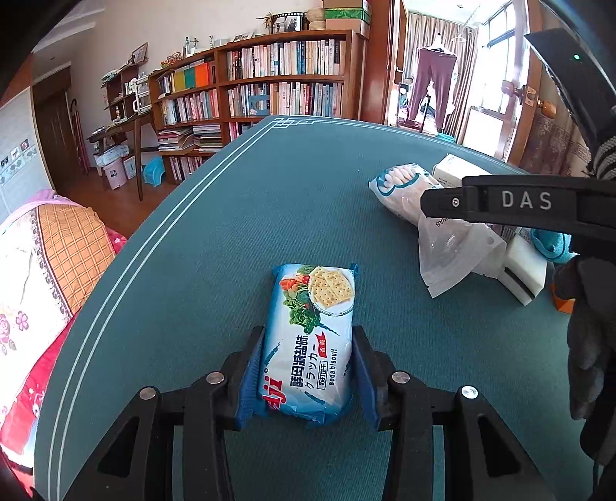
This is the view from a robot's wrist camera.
(1) Looking at the picture, what's the actual width of the biscuit pack in meters? Format: JSON
Solution: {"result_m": 0.04}
